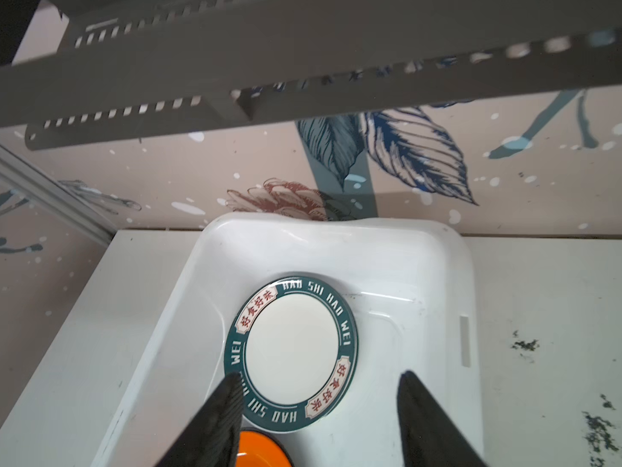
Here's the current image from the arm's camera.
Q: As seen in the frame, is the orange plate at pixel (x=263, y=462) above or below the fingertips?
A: below
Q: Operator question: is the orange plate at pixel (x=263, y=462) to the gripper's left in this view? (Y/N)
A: Y
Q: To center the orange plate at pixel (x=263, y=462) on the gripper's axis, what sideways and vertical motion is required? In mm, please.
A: left: 63 millimetres, down: 290 millimetres
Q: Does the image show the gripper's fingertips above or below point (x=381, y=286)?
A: below
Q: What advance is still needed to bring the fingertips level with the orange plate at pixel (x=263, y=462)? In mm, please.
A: approximately 115 millimetres
